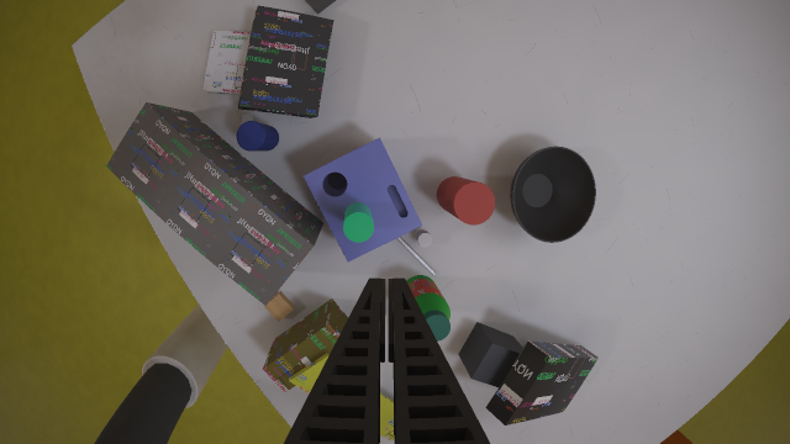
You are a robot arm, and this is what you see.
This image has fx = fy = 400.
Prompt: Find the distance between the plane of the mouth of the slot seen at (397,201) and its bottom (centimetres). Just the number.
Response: 1.3

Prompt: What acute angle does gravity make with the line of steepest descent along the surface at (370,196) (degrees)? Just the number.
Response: 89

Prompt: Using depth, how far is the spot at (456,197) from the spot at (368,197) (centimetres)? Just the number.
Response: 8.7

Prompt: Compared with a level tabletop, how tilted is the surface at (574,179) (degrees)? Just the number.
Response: 55

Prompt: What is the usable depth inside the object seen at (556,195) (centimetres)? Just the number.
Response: 5.1

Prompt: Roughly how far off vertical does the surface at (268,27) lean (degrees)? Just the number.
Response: 71

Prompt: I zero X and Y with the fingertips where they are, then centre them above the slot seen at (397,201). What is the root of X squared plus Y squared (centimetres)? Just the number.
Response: 3.5

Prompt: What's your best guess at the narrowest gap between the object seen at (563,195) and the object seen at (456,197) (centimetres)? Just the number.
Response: 3.2

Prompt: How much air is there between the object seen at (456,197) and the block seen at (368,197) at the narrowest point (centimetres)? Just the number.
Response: 3.4

